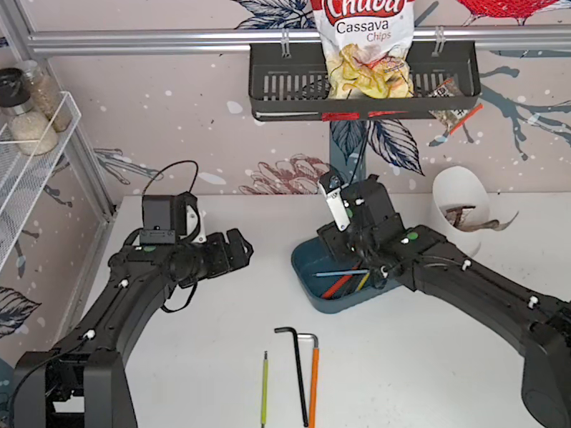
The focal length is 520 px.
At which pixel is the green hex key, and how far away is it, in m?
(266, 366), 0.964 m
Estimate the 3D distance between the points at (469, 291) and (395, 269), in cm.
11.0
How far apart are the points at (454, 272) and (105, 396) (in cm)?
40.5
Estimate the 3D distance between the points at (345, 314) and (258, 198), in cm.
40.8
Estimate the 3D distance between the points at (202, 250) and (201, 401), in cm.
29.0
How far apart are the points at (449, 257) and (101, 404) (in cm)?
42.5
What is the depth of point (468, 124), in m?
1.15
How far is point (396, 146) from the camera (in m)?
1.19
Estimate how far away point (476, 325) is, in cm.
62.7
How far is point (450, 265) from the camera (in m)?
0.64
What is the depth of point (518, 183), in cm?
125.5
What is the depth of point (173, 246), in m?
0.73
